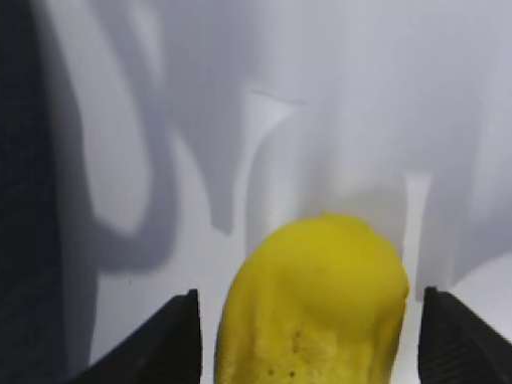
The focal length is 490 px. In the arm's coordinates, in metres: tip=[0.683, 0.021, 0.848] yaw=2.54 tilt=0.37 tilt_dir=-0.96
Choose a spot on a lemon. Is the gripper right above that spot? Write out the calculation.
Lemon: at (311, 362)
Going straight down, the gripper lands at: (307, 326)
Gap right in the picture ≈ 0.008 m
Gap up in the picture ≈ 0.003 m
Picture right, in the arm's axes = (cos(yaw), sin(yaw)) = (cos(2.54), sin(2.54)) = (-0.824, 0.566)
Picture up, in the arm's axes = (-sin(yaw), cos(yaw)) = (-0.566, -0.824)
Move = gap right * picture right + gap up * picture up = 0.008 * (-0.824, 0.566) + 0.003 * (-0.566, -0.824) = (-0.008, 0.002) m
Target = tip + move = (0.683, 0.021) + (-0.008, 0.002) = (0.675, 0.023) m
Distance to move = sqrt((-0.008)^2 + 0.002^2) = 0.008 m
Lined up (within 0.02 m)? 0.008 < 0.02, so yes
